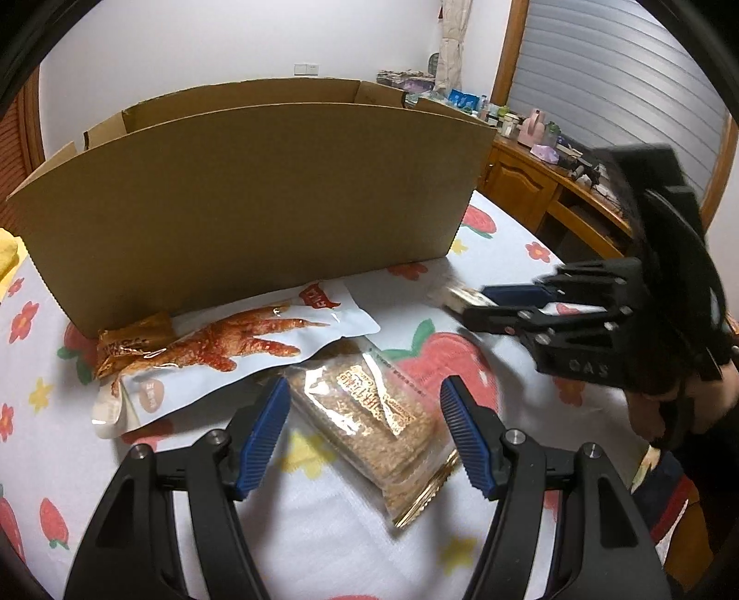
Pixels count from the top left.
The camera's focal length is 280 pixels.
### How far away from the viewer does the spot at x=564, y=202 sit, in millimetres? A rough figure will do. Leave out the unit.
953

### How far away from the viewer does the spot at x=214, y=128 sit, in millimetres? A rough figure will do. Leave out the unit.
89

### How far away from the viewer does the spot at x=295, y=98 sit, in millimetres? A rough figure will do. Leave out the unit.
266

### How far away from the viewer does the spot at x=554, y=104 sit, in millimetres? A rough figure will do. Leave out the unit.
1060

### How far away from the viewer does the spot at x=364, y=300 sit, in millimetres? A rough figure will do. Leave out the unit.
194

### How far away from the viewer does the spot at x=199, y=146 sit, in millimetres? A rough figure will do. Leave out the unit.
91

### Give me the range from the camera to the spot at x=361, y=72. Use millimetres. A rough figure will do. Leave out the unit.
1546

